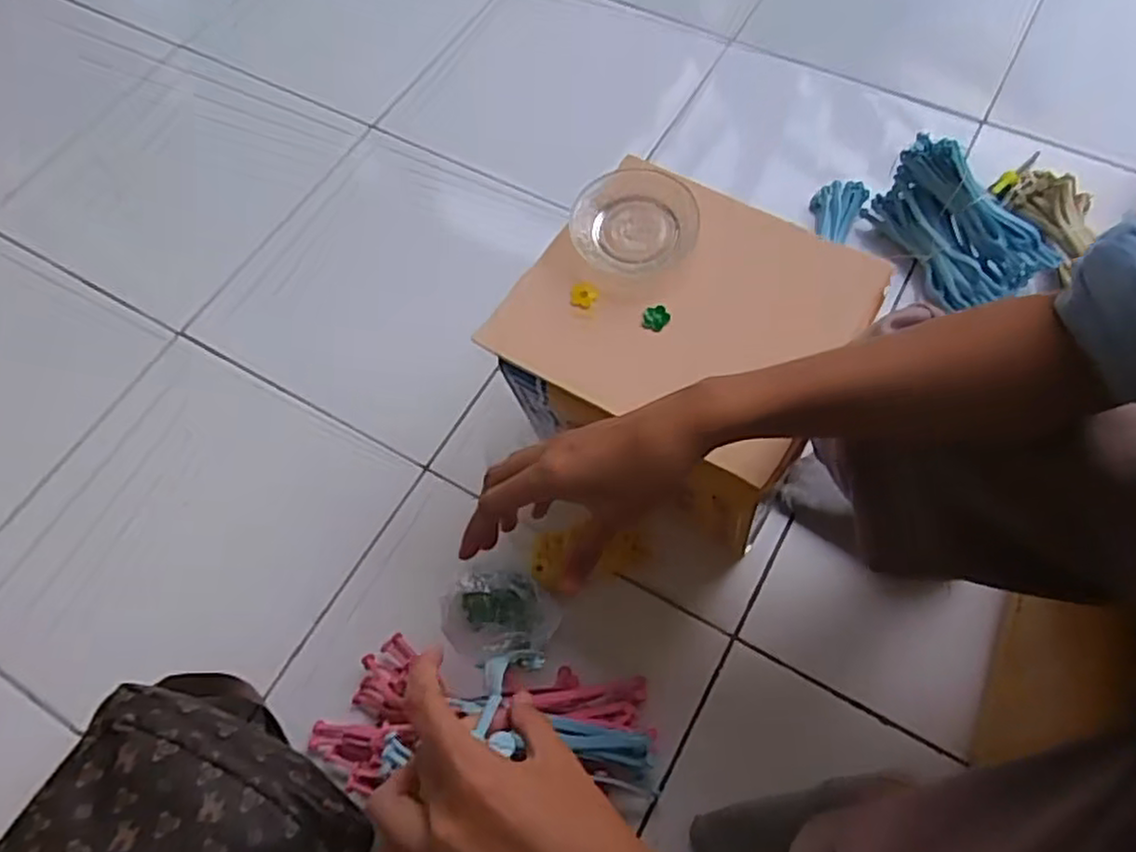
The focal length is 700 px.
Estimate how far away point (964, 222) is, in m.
0.795
